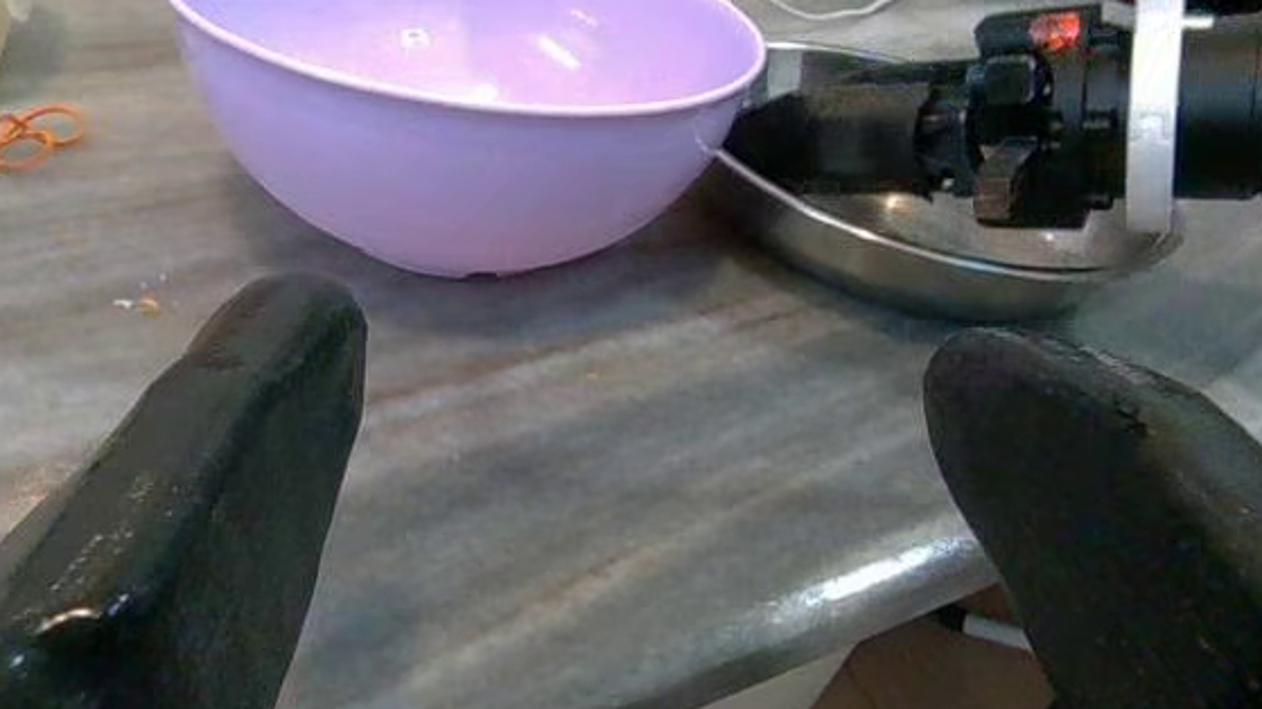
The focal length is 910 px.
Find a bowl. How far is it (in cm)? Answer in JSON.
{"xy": [504, 73], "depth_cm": 28.8}
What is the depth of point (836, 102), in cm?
25.7
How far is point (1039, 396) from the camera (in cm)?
8.5
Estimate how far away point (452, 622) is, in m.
0.151
